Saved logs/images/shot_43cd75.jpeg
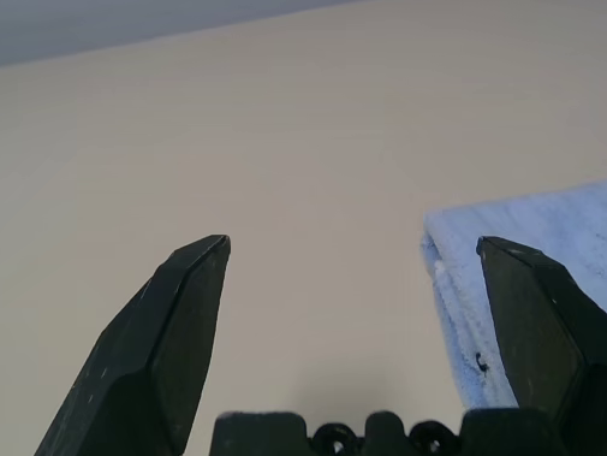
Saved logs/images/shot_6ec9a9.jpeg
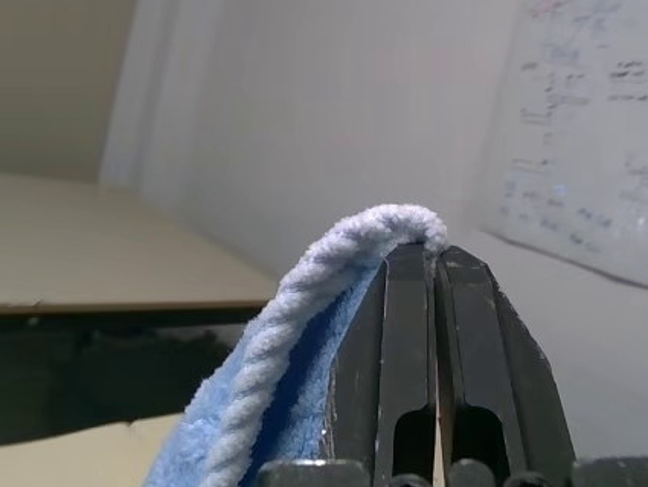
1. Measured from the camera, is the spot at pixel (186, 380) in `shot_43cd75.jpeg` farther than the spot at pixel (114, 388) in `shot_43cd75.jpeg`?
Yes.
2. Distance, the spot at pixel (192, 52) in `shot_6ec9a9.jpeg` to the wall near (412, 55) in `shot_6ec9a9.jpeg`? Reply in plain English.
distance from the spot at pixel (192, 52) in `shot_6ec9a9.jpeg` to the wall near (412, 55) in `shot_6ec9a9.jpeg` is roughly 0.995 m
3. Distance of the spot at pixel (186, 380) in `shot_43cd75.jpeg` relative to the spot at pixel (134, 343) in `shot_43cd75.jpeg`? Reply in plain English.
distance from the spot at pixel (134, 343) in `shot_43cd75.jpeg` to the spot at pixel (186, 380) in `shot_43cd75.jpeg` is roughly 0.018 m
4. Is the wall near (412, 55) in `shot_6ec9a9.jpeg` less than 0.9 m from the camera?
No.
